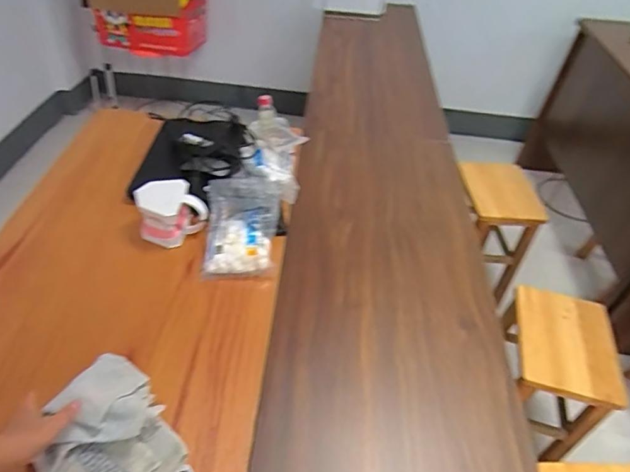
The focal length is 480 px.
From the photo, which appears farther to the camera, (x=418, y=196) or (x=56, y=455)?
(x=418, y=196)

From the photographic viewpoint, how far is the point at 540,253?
210.2cm

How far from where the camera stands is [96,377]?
2.175ft

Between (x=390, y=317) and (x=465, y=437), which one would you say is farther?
(x=390, y=317)

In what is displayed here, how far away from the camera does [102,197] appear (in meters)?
1.06

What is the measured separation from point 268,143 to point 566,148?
174.1 cm

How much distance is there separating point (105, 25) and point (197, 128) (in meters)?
1.51

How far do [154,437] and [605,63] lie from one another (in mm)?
2084

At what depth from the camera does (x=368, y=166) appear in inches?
47.02

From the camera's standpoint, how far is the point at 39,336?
77.2 cm

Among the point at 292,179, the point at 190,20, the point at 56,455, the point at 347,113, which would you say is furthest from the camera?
the point at 190,20

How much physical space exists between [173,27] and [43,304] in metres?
1.69

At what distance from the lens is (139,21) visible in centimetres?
218.9

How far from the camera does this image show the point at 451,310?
2.942ft

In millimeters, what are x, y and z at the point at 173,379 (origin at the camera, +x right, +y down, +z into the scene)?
(-227, 230, 729)

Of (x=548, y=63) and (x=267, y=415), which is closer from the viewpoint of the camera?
(x=267, y=415)

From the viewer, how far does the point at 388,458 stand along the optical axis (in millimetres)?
661

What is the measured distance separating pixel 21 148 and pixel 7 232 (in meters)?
1.41

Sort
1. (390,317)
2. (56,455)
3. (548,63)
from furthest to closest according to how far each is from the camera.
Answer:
1. (548,63)
2. (390,317)
3. (56,455)

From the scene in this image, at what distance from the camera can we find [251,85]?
2.69 m

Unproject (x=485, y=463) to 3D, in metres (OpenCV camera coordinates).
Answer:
(0.233, 0.314, 0.669)

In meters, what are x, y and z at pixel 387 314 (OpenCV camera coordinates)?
(0.125, 0.140, 0.855)

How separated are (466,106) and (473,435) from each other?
6.895ft
